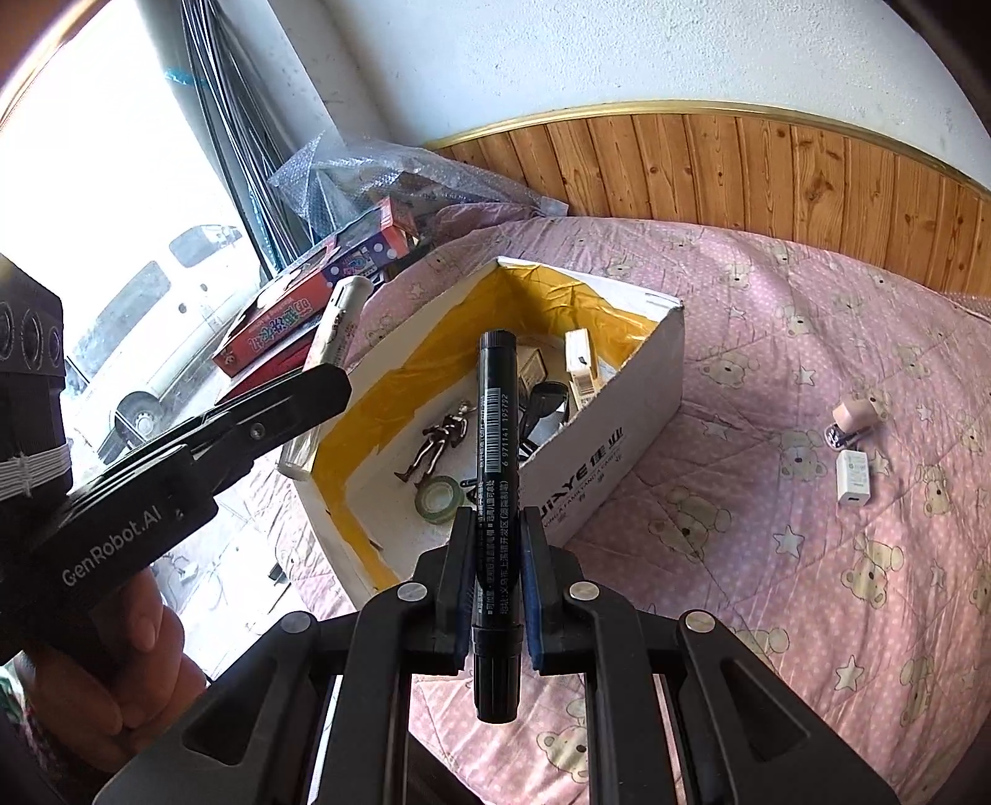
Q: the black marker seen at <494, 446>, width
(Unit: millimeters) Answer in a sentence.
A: Measured across, the black marker seen at <494, 446> comes to 14 mm.
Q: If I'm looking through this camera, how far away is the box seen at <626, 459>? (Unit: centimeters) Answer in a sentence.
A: Relative to the camera, the box seen at <626, 459> sits at a depth of 29.5 cm.
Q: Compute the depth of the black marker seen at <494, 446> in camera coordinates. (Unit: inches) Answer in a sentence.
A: Measured from the camera, the black marker seen at <494, 446> is 4.8 in away.
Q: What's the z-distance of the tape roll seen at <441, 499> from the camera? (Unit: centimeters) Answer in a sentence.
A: Seen from the camera, the tape roll seen at <441, 499> lies at a depth of 36.1 cm.
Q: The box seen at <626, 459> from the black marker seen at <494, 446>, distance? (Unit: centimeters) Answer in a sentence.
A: A string stretched from the box seen at <626, 459> to the black marker seen at <494, 446> would measure 20.4 cm.
